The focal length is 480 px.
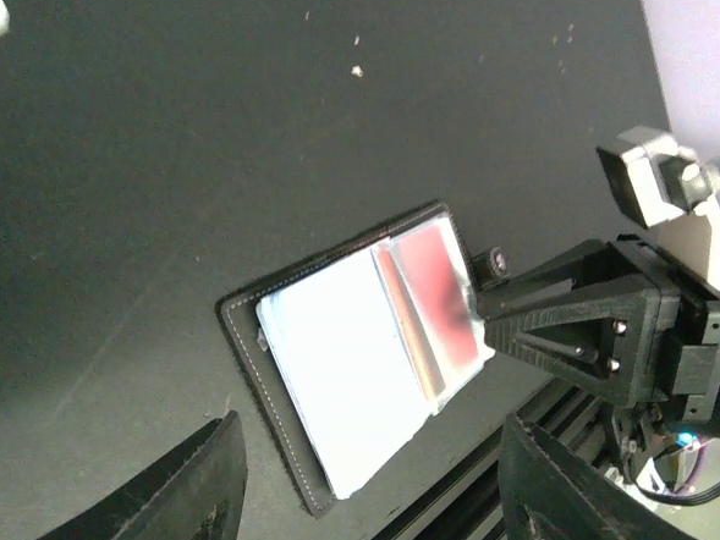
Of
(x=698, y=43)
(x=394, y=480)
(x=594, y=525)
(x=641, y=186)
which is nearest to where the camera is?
(x=594, y=525)

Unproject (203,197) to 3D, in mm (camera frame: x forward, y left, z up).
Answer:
(195, 63, 29)

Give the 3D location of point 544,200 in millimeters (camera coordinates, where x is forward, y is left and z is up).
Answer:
(364, -142, 53)

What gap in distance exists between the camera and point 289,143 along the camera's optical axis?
224 mm

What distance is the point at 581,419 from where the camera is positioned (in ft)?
1.179

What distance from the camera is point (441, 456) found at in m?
0.262

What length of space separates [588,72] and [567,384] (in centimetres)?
29.2

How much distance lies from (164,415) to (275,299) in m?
0.059

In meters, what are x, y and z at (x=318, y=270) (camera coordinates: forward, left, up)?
(0.216, 0.019, 0.000)

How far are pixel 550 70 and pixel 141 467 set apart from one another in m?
0.407

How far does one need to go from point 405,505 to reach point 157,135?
0.680ft

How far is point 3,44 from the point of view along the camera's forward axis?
0.159 metres

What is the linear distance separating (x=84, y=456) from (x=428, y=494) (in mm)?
174

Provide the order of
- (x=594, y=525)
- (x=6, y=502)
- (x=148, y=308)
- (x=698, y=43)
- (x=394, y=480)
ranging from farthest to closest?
(x=698, y=43) → (x=394, y=480) → (x=148, y=308) → (x=6, y=502) → (x=594, y=525)

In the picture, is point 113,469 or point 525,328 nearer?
point 113,469

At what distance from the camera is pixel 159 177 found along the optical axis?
18.4 cm

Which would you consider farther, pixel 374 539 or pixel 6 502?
pixel 374 539

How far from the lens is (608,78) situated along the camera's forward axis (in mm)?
473

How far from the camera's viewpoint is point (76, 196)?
16.6 cm

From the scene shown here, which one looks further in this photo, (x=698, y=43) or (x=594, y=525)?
(x=698, y=43)

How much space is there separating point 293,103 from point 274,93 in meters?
0.011

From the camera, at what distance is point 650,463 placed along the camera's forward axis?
16.73 inches

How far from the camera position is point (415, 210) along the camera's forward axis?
27.2cm
